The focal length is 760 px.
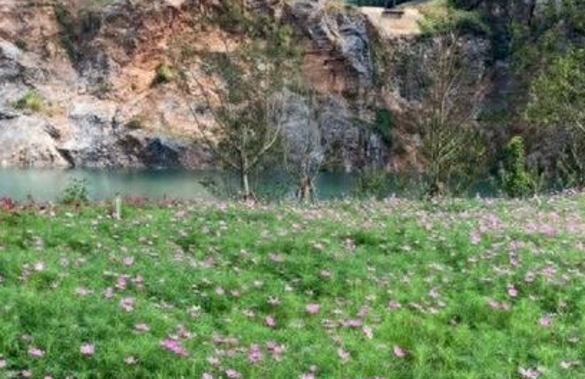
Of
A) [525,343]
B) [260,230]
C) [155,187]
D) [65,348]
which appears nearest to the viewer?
[65,348]

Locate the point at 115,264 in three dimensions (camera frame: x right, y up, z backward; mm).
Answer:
(-2374, -1009, -10029)

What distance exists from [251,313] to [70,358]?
246 centimetres

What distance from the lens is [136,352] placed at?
692 cm

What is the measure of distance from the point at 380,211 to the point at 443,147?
19.4 metres

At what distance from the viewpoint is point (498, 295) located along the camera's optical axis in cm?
1016

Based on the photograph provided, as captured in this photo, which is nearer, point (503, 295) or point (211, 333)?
point (211, 333)

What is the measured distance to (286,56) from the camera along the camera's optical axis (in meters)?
36.8

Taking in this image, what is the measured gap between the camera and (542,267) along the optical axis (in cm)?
1137

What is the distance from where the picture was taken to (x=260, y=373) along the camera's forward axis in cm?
689

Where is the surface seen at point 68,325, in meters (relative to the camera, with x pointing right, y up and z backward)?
(-2.22, -1.35, -7.33)

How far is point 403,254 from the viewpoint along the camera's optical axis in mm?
12170

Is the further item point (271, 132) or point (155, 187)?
point (155, 187)

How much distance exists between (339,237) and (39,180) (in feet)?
214

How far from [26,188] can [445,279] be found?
52361 mm

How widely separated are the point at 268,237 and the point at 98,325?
5229 millimetres

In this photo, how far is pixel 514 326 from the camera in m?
8.92

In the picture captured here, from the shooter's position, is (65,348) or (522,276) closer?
(65,348)

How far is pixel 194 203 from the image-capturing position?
17.9m

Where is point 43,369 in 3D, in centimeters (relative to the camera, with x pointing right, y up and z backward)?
(-223, -162, -660)

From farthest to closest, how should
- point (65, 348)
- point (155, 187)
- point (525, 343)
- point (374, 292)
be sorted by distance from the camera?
point (155, 187) > point (374, 292) > point (525, 343) > point (65, 348)

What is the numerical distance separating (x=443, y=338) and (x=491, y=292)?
2214mm

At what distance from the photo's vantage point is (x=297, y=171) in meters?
37.4
